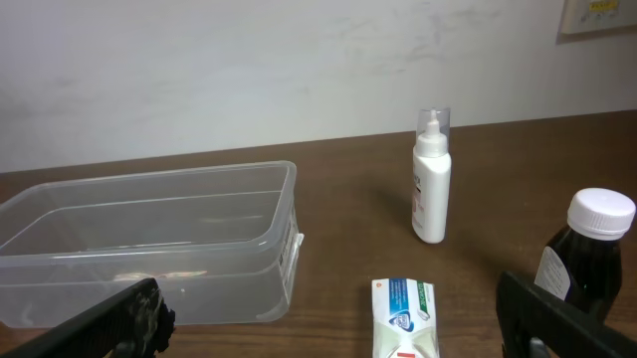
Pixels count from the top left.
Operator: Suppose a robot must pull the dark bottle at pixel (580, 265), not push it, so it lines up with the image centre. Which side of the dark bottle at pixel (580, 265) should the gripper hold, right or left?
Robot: left
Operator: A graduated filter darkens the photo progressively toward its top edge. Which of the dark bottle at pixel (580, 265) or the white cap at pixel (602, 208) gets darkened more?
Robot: the white cap
